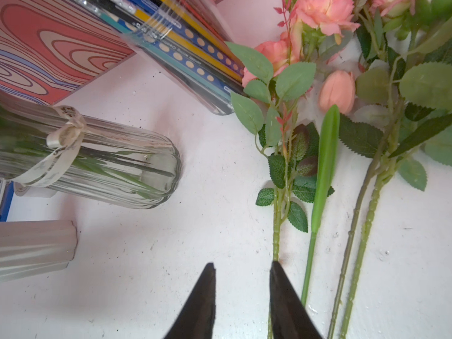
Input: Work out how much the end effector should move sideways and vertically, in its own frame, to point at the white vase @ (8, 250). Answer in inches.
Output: Left by 13.6 inches, then down by 6.2 inches.
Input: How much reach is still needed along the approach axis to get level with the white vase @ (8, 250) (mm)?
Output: 142 millimeters.
